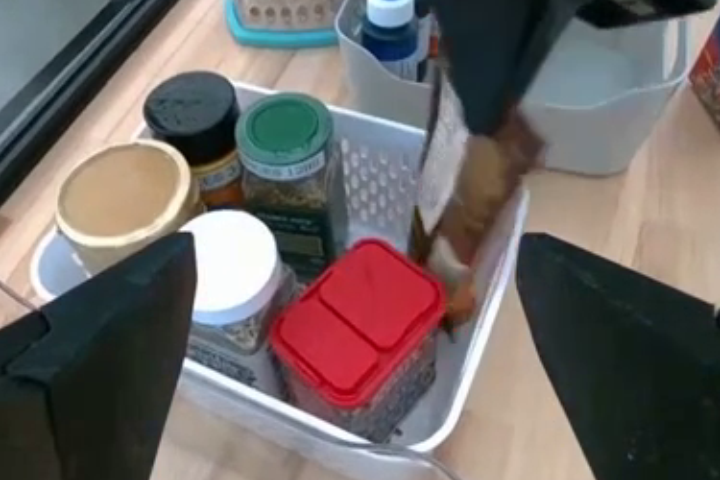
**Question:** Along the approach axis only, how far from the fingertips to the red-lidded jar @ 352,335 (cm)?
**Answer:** 10.5 centimeters

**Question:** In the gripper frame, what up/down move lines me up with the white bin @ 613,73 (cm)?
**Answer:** down by 3.8 centimeters

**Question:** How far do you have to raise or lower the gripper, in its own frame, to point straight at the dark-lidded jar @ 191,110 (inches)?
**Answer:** down by 0.9 inches

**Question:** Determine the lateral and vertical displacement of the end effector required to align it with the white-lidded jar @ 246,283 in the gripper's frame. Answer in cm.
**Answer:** left by 3.2 centimeters, then down by 6.7 centimeters

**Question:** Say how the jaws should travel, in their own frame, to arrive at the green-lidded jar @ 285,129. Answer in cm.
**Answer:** left by 2.0 centimeters, then down by 2.8 centimeters, then forward by 17.1 centimeters

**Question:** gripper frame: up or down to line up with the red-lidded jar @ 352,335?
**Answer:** down

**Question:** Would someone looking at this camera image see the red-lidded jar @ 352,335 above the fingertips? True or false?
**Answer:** false

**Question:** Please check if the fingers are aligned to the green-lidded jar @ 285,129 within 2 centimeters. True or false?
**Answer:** false

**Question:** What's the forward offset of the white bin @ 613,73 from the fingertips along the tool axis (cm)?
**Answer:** 33.3 centimeters

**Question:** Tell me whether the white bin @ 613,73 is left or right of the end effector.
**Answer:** right

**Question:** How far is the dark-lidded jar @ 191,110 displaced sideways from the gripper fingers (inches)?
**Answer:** left by 2.5 inches

